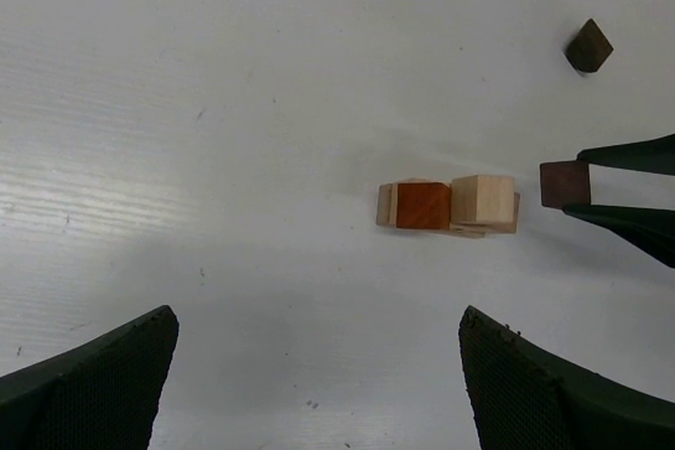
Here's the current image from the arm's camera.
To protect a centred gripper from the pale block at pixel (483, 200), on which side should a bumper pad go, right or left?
right

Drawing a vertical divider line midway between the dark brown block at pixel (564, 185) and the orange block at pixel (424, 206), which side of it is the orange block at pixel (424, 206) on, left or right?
left

